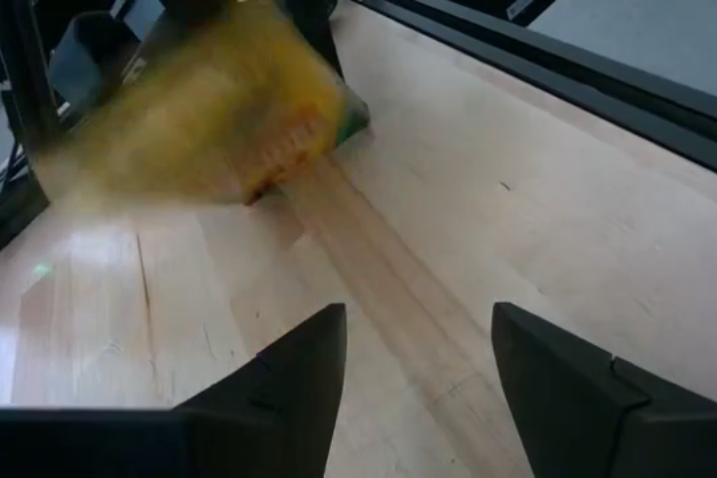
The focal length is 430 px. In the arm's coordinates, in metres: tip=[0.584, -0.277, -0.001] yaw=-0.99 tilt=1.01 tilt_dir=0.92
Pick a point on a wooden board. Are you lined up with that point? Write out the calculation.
Wooden board: pixel (494, 199)
Where the gripper would land, going straight down: (446, 339)
Error right in the picture ≈ 0.020 m
Error up in the picture ≈ 0.043 m
Picture right, in the arm's axes = (cos(yaw), sin(yaw)) = (cos(-0.99), sin(-0.99)) = (0.549, -0.836)
Picture up, in the arm's axes = (-sin(yaw), cos(yaw)) = (0.836, 0.549)
Move = error right * picture right + error up * picture up = 0.020 * (0.549, -0.836) + 0.043 * (0.836, 0.549) = (0.047, 0.007) m
Target = tip + move = (0.584, -0.277) + (0.047, 0.007) = (0.631, -0.270) m
Distance to move = sqrt(0.047^2 + 0.007^2) = 0.048 m
Lined up (within 0.02 m)? 0.048 >= 0.02, so no
